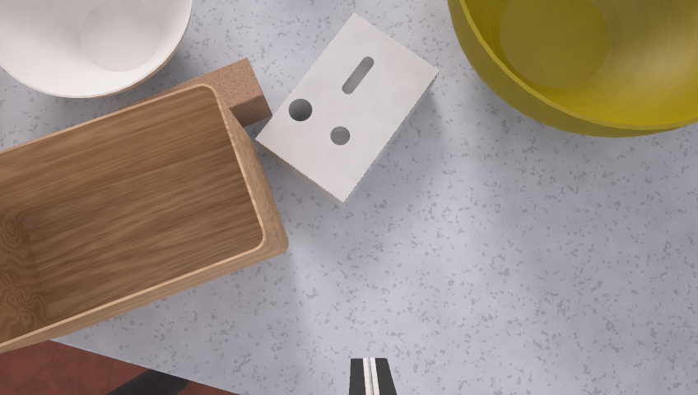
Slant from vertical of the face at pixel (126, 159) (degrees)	0
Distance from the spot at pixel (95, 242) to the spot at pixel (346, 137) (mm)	228
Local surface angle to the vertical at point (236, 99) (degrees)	89
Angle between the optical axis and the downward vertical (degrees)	9
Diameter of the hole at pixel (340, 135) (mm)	16
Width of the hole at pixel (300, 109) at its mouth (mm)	19
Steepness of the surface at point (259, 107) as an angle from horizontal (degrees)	90
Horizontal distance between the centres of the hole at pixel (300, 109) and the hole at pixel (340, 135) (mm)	38
